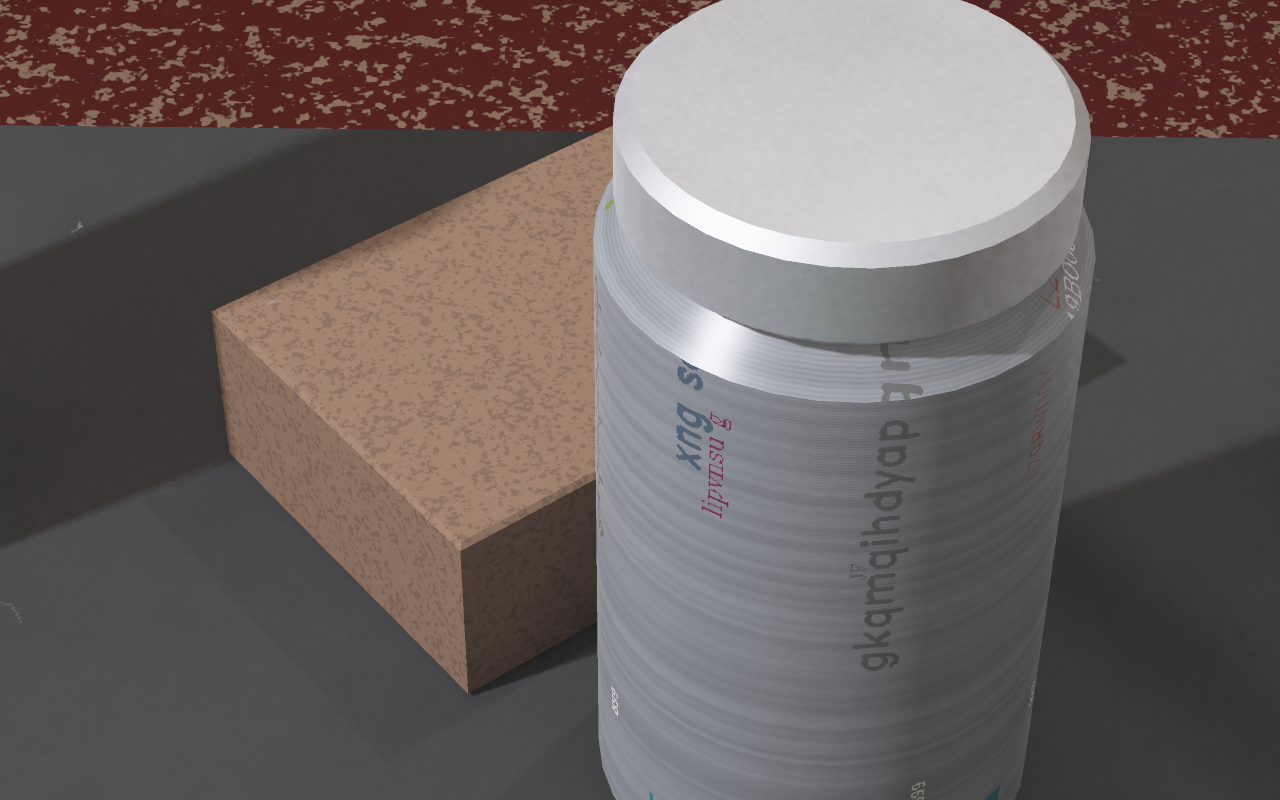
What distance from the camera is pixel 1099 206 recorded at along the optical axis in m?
0.516

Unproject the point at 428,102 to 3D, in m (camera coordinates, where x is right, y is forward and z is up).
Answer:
(-0.148, 1.993, 0.208)

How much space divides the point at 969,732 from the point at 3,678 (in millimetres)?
149

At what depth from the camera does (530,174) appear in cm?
47.0

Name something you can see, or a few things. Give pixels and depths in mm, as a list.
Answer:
- jar (833, 399): 329 mm

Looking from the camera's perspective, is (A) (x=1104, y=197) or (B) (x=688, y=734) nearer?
(B) (x=688, y=734)

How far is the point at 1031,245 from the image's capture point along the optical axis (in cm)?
32.7

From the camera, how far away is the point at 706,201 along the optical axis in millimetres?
324

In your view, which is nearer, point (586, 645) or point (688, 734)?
point (688, 734)

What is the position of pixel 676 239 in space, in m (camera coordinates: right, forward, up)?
(0.004, 0.328, 0.018)

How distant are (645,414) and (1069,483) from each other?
13.5 cm

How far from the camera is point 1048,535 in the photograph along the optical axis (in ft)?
1.205

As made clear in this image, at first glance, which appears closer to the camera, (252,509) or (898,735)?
(898,735)

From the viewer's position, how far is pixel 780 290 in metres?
0.323

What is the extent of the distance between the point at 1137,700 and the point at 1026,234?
12.5cm

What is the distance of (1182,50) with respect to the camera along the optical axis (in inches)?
80.42

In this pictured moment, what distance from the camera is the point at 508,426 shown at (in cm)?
42.5

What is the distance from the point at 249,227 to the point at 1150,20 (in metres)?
1.639
